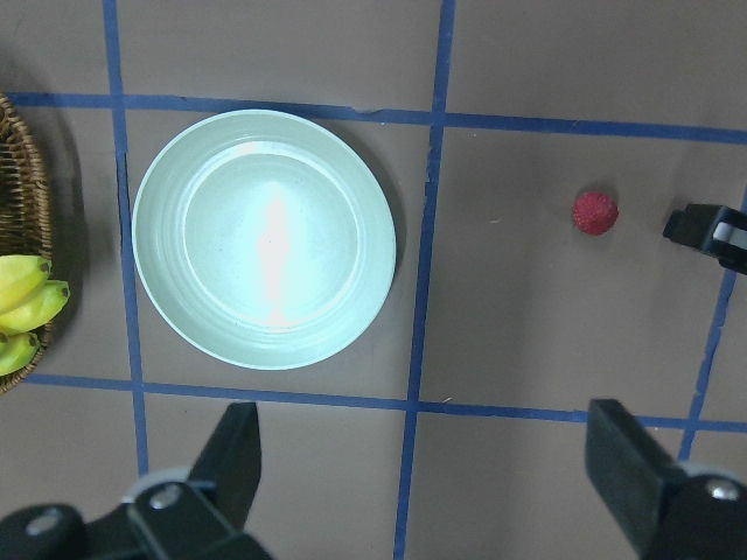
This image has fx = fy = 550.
the plate width (real) (centimeters): 19
